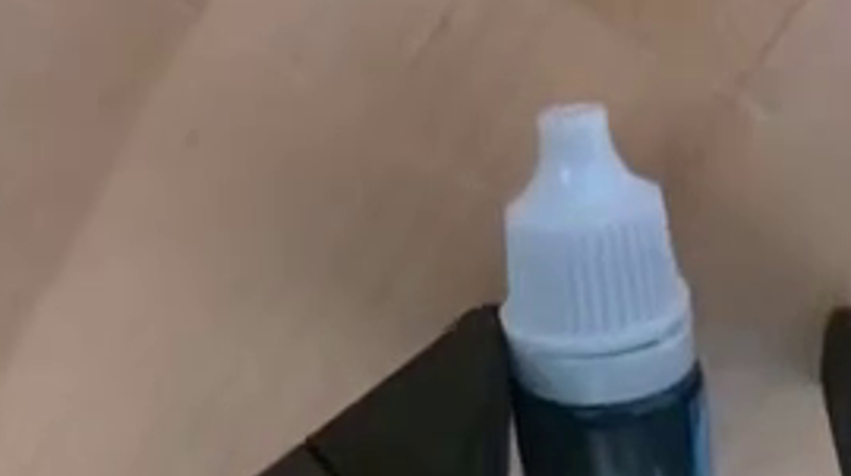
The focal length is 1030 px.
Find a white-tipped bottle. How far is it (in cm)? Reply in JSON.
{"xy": [597, 313], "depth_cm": 9.3}
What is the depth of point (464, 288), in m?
0.11
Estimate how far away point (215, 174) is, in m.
0.10
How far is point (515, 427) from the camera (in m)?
0.10
